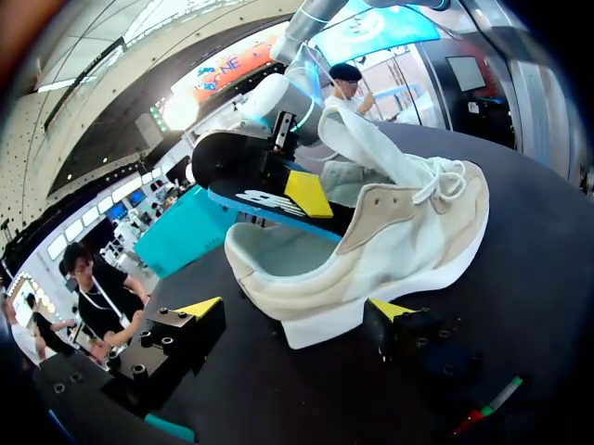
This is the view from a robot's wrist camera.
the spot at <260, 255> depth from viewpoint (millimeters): 154
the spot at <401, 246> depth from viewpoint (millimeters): 122
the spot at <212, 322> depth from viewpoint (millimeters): 86
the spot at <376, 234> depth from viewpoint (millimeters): 115
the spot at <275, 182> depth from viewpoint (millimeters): 186
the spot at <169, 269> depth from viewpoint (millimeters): 483
